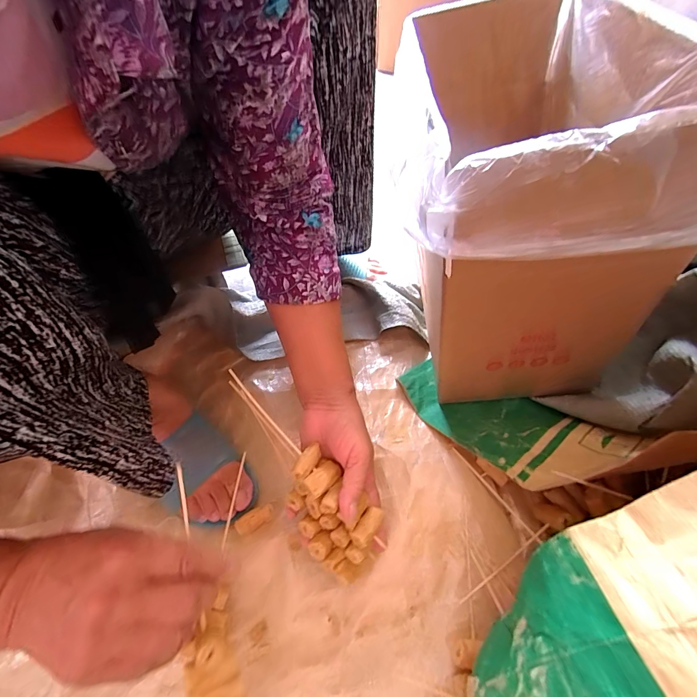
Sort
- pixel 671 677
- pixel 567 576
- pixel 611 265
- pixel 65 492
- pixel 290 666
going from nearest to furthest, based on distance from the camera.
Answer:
pixel 671 677 → pixel 567 576 → pixel 611 265 → pixel 290 666 → pixel 65 492

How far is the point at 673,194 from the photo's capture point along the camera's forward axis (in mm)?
209

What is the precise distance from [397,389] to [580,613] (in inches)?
11.88

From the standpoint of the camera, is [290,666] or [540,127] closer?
[290,666]

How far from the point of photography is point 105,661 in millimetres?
194

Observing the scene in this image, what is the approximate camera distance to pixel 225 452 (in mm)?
420

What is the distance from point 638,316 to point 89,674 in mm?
492

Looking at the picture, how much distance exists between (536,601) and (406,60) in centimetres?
58.4

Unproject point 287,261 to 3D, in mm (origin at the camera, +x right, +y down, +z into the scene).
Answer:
(-58, -82, 325)

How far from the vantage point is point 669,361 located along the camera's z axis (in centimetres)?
33.8

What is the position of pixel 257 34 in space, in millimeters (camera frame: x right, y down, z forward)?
(-53, -184, 201)

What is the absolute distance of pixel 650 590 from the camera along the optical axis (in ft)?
0.571

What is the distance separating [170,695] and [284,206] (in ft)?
1.501

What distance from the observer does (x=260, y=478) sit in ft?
1.366

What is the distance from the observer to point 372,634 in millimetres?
333

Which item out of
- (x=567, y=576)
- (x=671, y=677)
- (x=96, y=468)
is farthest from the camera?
(x=96, y=468)

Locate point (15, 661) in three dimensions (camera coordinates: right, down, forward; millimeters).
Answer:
(-301, 283, 309)

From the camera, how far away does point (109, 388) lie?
301 millimetres

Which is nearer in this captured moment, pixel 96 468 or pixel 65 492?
pixel 96 468

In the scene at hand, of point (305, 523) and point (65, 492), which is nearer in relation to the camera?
point (305, 523)

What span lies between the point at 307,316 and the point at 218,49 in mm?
201

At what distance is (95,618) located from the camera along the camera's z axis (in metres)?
0.193

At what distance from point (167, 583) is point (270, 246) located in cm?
27.4
